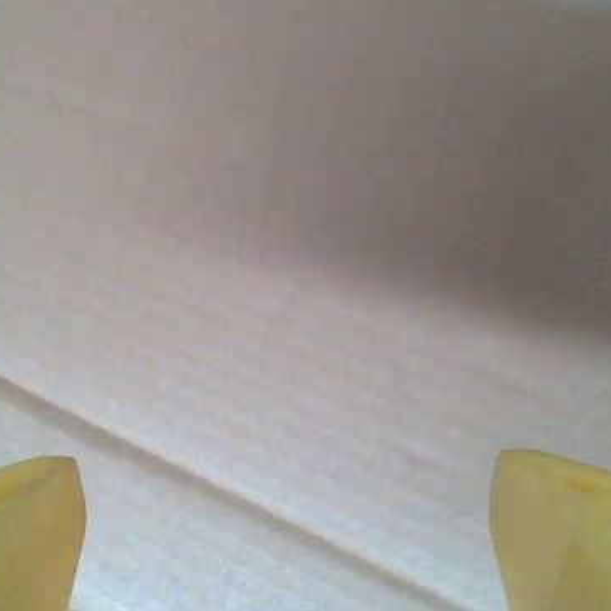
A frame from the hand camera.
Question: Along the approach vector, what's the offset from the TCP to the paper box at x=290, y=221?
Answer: 0.107 metres

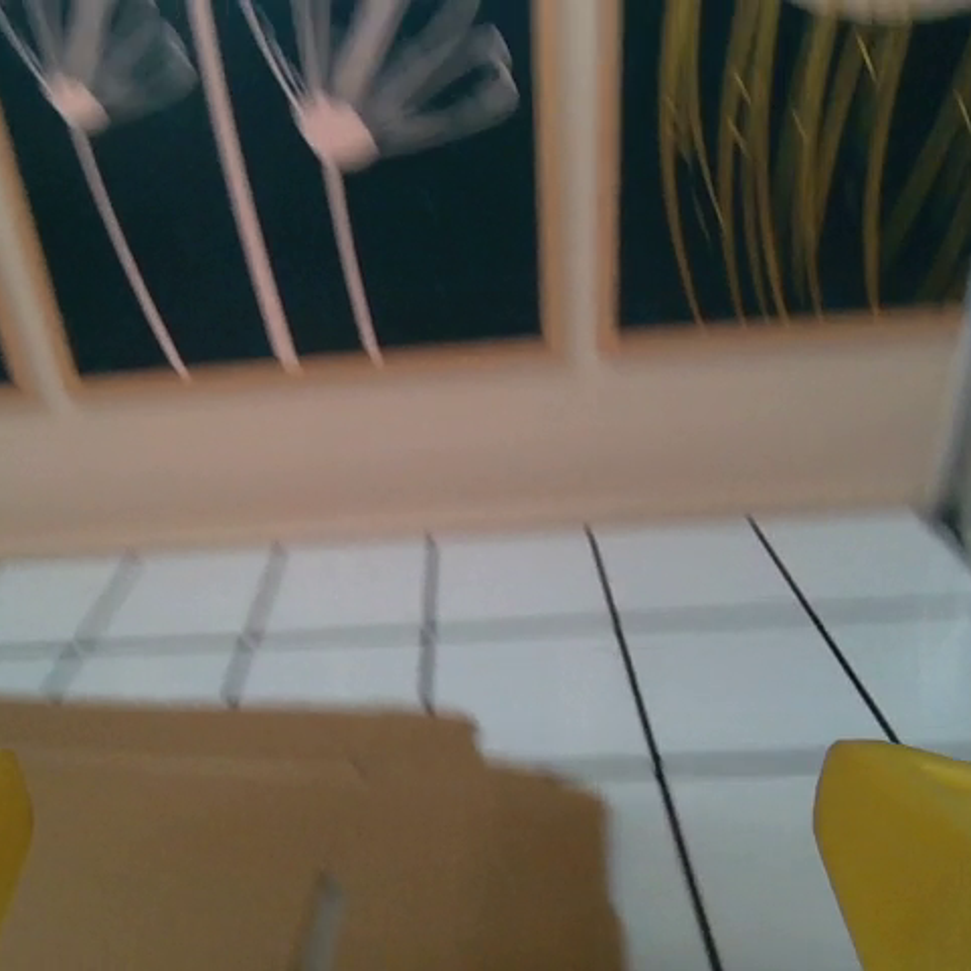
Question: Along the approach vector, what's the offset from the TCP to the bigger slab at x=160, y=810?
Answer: 0.176 metres

